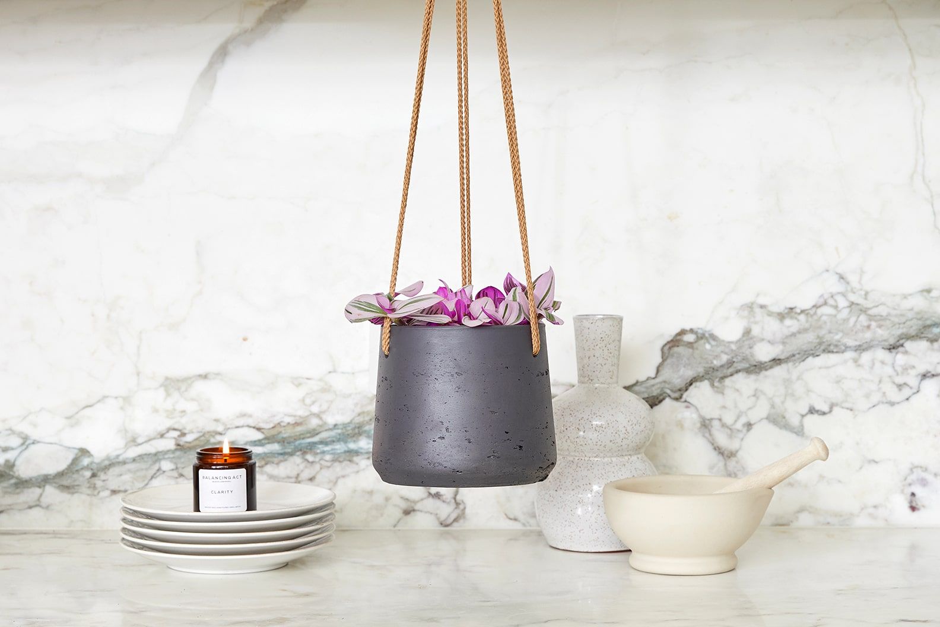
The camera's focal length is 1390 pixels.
The white ceramic plate located at (267, 502) to the stack of white plates located at (228, 530), how far?
[a] 0.11 meters [b] 0.22 meters
-> a
What distance is there between the speckled ceramic vase located at (592, 443) and pixel (530, 22)?
[a] 0.47 meters [b] 0.26 meters
-> a
What's the z-distance of the white ceramic plate located at (267, 502) from the camera?
[a] 2.60 meters [b] 1.44 meters [c] 4.72 meters
-> b
Is the lit candle located at (224, 480) nearer to the camera than the black clay hanging pot located at (463, 407), or the other way round?
[a] the lit candle [b] the black clay hanging pot
-> b
Tell me the distance from the viewpoint to pixel (530, 22).
[a] 1.54 meters [b] 3.35 meters
-> a
What is the distance between the camera and the wooden pestle located at (781, 468)?
[a] 0.66 meters [b] 1.33 meters
-> b
Depth estimate for the stack of white plates located at (228, 530), please.
[a] 1.33 meters [b] 2.51 meters
-> a
What distance is the speckled ceramic vase located at (592, 443) from the camera at?
[a] 1.41 meters [b] 2.10 meters
-> a
